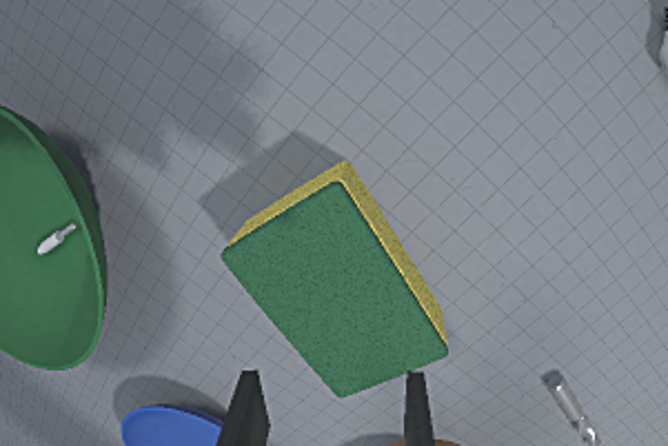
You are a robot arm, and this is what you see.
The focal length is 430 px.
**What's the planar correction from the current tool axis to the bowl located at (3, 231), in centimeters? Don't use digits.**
Left twenty-four centimetres / up one centimetre

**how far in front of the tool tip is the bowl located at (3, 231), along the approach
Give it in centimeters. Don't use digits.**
Twelve centimetres

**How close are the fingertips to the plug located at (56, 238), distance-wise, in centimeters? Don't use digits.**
Twenty-one centimetres

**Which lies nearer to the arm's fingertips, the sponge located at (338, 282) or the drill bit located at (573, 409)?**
The sponge

